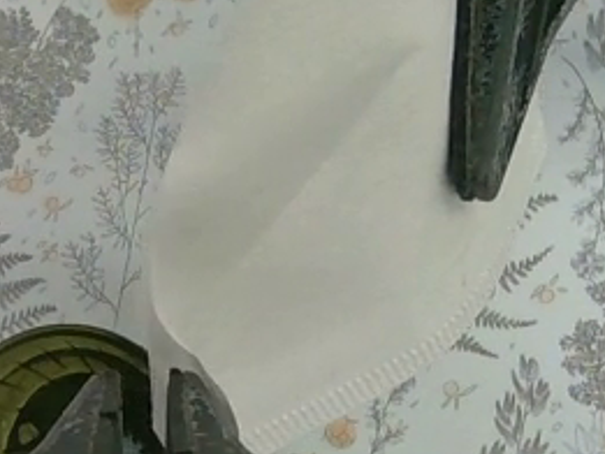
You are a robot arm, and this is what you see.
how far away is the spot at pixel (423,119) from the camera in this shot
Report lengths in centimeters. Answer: Roughly 13.8 centimeters from the viewpoint.
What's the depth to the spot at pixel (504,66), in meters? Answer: It's roughly 0.136 meters from the lens.
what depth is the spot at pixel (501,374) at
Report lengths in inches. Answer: About 20.5 inches.
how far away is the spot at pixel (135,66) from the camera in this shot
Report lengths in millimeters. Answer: Close to 581 millimeters.
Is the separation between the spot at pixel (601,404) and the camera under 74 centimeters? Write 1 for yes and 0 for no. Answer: 1
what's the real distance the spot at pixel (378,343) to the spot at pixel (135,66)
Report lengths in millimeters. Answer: My estimate is 455 millimeters.
